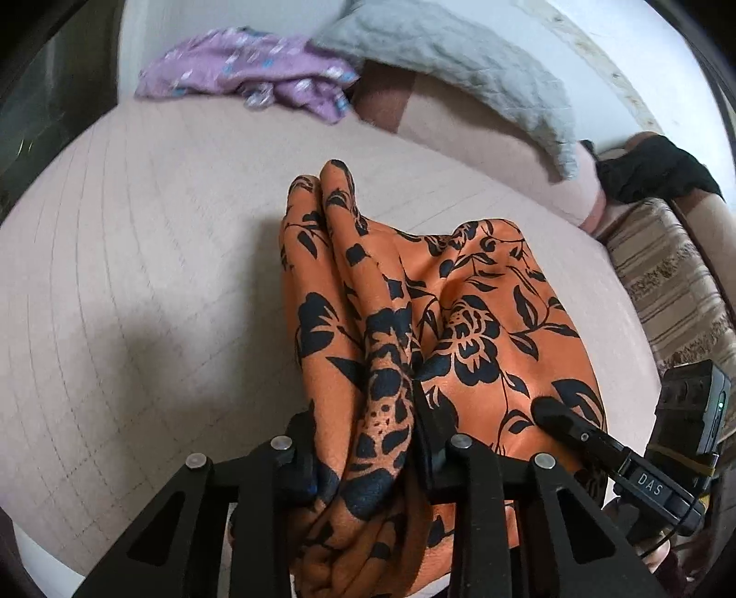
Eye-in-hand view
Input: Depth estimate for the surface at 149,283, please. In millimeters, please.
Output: That's 174 mm.
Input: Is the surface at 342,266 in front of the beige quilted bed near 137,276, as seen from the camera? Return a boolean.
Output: true
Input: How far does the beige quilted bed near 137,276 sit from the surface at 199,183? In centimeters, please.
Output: 13.3 cm
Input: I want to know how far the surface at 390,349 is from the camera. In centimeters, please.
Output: Approximately 9.9 cm.
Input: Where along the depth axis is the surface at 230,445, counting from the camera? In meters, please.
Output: Estimated at 0.145 m.
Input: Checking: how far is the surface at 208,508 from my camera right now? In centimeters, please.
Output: I'd say 5.1 cm.
